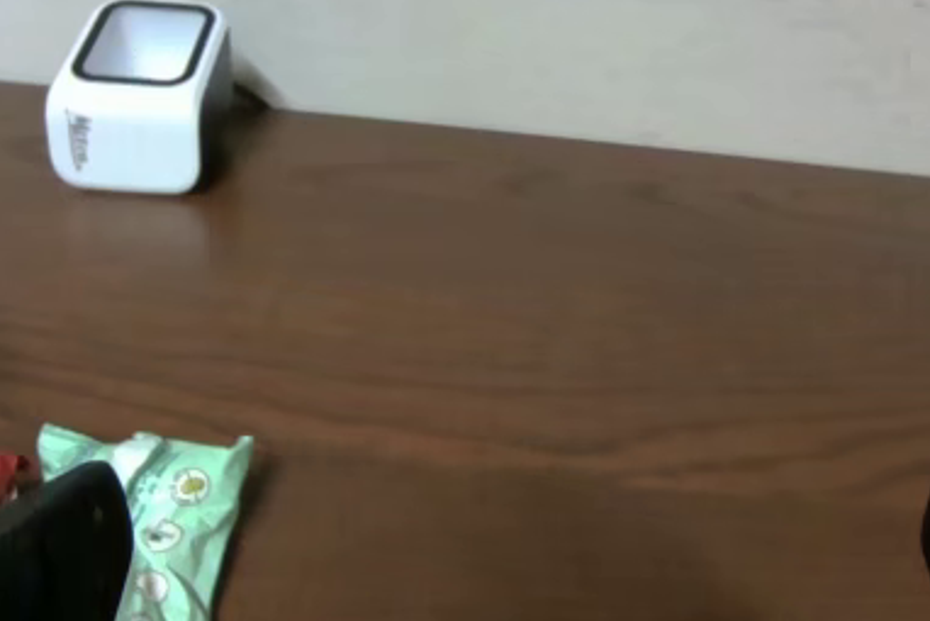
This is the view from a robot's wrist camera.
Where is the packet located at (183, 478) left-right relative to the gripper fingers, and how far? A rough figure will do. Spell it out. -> Left eleven centimetres
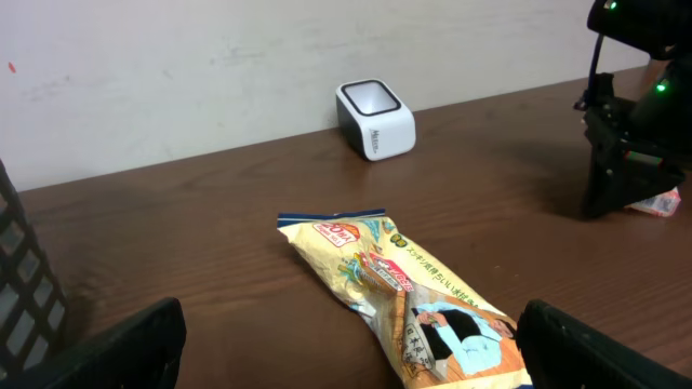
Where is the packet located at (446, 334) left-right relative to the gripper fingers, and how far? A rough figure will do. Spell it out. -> Right six centimetres
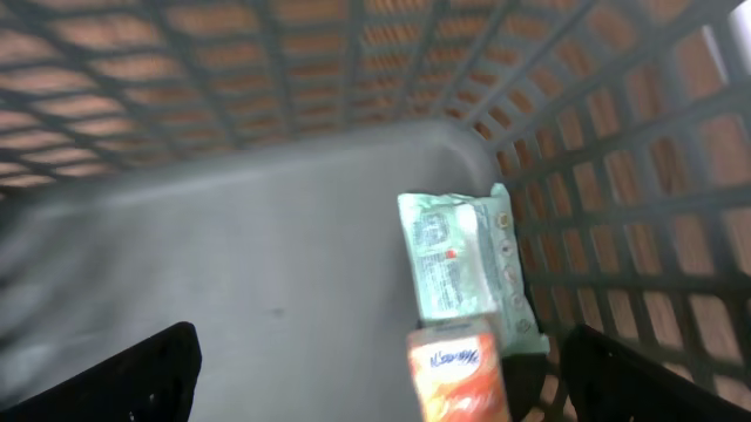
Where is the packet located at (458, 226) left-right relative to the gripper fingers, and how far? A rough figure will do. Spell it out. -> Right five centimetres
